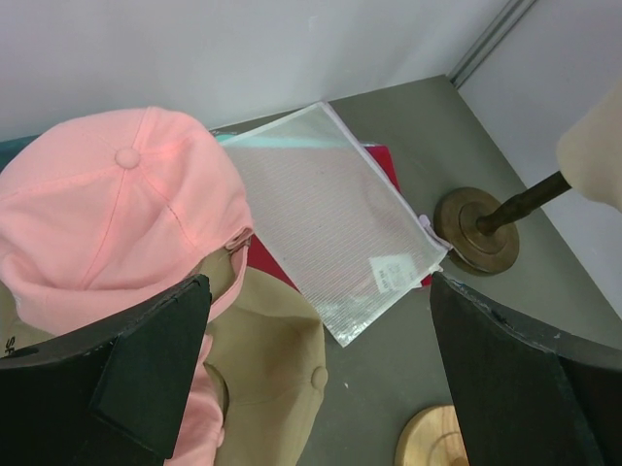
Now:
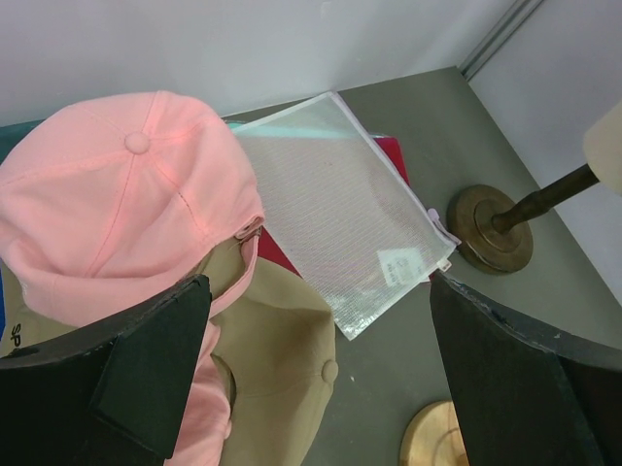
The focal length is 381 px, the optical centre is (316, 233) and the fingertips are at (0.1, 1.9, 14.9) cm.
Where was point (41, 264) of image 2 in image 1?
[34, 278]
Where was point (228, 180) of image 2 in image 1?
[217, 192]
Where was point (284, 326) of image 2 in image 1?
[275, 334]
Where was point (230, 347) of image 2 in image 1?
[223, 355]
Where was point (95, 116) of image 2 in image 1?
[87, 133]
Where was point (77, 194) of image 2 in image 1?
[69, 209]
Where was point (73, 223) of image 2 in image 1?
[65, 237]
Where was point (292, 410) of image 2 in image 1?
[282, 417]
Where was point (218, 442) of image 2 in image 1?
[210, 450]
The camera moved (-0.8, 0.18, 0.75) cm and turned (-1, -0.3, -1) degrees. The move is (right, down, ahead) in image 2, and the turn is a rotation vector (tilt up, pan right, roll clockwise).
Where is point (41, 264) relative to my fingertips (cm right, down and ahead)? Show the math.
In image 1: (34, 278)
Lens distortion: small
Corrected for the turn = (34, 278) rotated by (1, 0.3, 1) degrees = (37, 266)
Parallax in x = 37 − 41 = -4 px, too small to triangulate
Depth by eye ≈ 23.7 cm
Right of the camera ≈ -17.3 cm
Down from the camera ≈ 2.0 cm
Offset = (right, down, depth) − fingertips = (-17.3, 2.0, 23.7) − (0.1, 1.9, 14.9) = (-17.4, 0.1, 8.8) cm
If I closed now, would that point be between the fingertips? no
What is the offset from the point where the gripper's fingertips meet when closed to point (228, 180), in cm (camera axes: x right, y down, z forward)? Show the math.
In image 1: (217, 192)
Lens distortion: small
Corrected for the turn = (217, 192) rotated by (1, 0.3, 1) degrees = (220, 184)
Parallax in x = 220 − 228 = -8 px, too small to triangulate
Depth by eye ≈ 27.4 cm
Right of the camera = (x − centre x) × depth ÷ focal length = (228 − 316) × 27.4 ÷ 381 = -6.3 cm
Down from the camera = (y − centre y) × depth ÷ focal length = (180 − 233) × 27.4 ÷ 381 = -3.8 cm
Offset = (right, down, depth) − fingertips = (-6.3, -3.8, 27.4) − (0.1, 1.9, 14.9) = (-6.4, -5.7, 12.5) cm
If I closed now, would that point be between the fingertips? no
